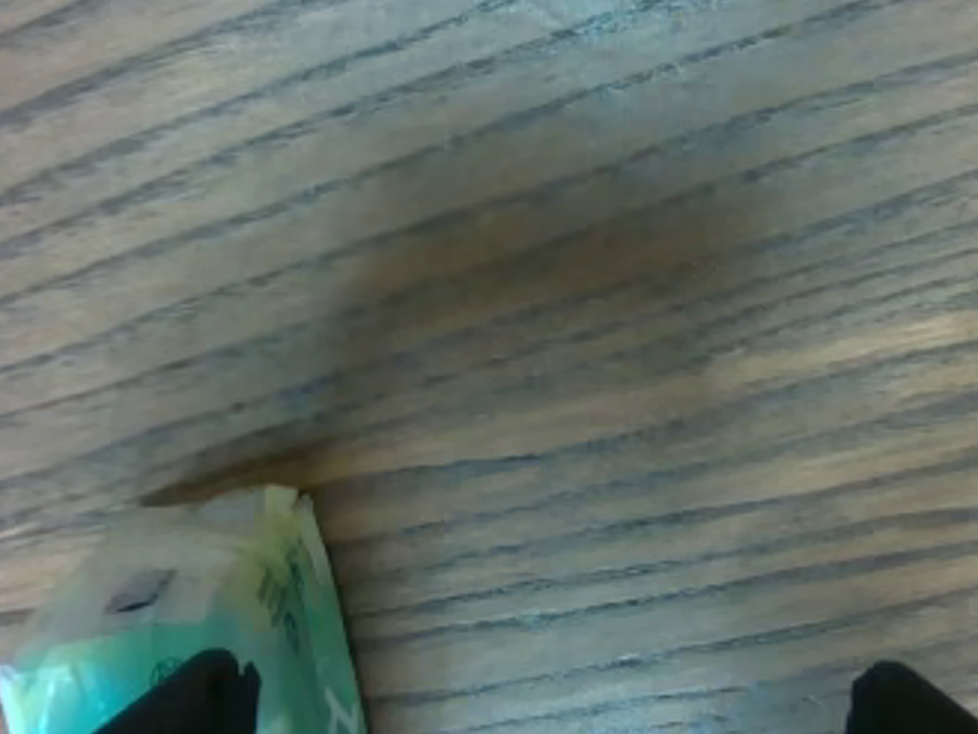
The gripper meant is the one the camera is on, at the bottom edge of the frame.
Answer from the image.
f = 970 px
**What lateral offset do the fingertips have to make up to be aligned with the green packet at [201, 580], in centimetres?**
left by 4.4

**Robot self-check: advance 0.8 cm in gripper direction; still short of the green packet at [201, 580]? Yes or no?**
Yes

